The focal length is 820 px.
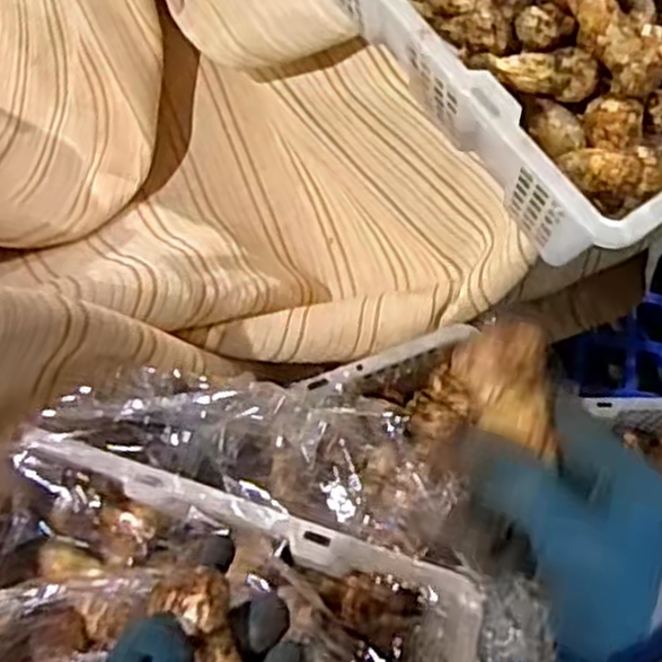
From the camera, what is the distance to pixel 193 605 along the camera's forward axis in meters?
0.407

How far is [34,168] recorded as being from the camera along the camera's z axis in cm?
95.4

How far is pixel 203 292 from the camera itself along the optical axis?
28.26 inches

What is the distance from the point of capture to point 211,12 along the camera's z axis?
76.8 cm

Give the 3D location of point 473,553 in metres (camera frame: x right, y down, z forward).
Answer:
(0.064, 0.092, 0.382)

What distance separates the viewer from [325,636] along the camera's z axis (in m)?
0.625

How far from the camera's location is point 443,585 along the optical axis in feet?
1.882

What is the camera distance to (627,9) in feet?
1.966

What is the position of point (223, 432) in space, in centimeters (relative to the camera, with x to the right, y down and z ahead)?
(-7.0, 6.2, 60.2)

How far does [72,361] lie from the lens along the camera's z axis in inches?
24.67

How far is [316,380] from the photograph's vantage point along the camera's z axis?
2.544ft
